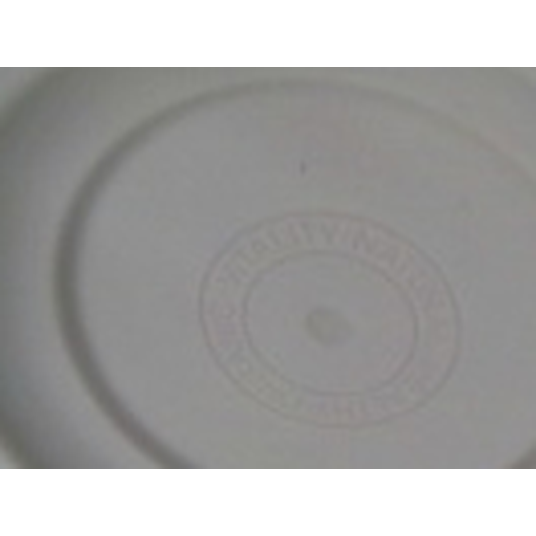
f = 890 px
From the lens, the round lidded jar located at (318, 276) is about 85 millimetres away.
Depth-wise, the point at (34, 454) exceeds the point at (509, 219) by 21 millimetres.
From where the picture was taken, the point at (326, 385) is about 92 millimetres away.
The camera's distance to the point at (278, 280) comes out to 87 millimetres.
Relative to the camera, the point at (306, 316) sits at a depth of 88 millimetres.
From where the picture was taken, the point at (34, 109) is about 77 millimetres away.
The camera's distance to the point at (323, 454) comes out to 97 millimetres.
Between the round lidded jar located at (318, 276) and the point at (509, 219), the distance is 19 millimetres.
